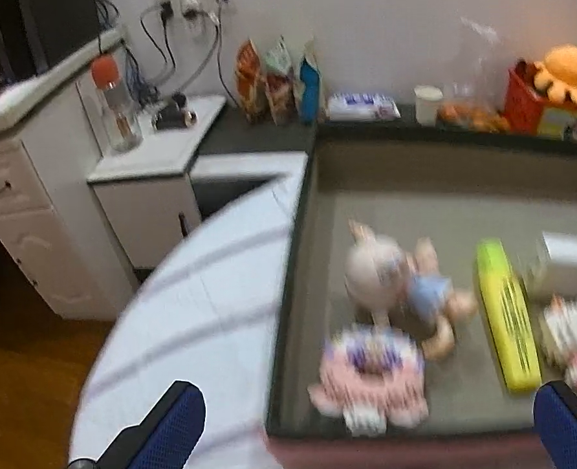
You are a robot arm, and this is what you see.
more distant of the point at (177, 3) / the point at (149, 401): the point at (177, 3)
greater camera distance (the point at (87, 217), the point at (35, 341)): the point at (35, 341)
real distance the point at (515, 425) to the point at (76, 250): 104cm
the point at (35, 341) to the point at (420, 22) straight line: 156cm
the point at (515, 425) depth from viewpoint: 13cm
